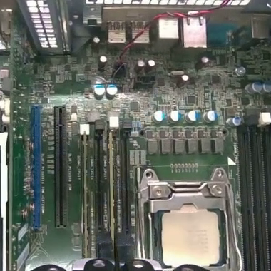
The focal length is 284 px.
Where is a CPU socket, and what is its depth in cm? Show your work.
Pixel: (192, 228)
Edge pixels: (137, 224), (234, 224)
Size in pixels = 234 − 137 = 97 px
True size ≈ 7.5 cm
Depth = focal length × true size ÷ size in pixels = 284 × 7.5 ÷ 97 = 22.0 cm
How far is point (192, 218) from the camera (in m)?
0.210
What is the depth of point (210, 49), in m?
0.229
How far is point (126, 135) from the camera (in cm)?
21.6
